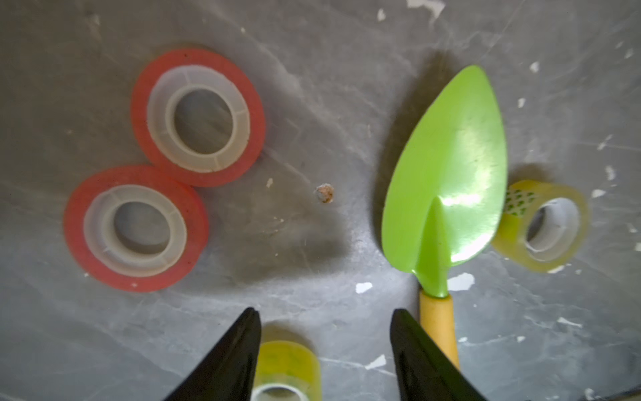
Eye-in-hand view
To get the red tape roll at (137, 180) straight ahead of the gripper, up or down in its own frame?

Up.

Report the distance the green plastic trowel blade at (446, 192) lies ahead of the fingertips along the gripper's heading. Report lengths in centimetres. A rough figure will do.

5 cm.

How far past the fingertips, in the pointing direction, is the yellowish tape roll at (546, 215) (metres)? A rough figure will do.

0.06 m.

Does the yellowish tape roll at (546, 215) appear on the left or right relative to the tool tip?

Right.

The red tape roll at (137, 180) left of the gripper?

Yes.

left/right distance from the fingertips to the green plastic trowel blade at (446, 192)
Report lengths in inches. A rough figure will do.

Right: 3 in.

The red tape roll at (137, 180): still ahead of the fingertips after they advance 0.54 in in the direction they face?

Yes.

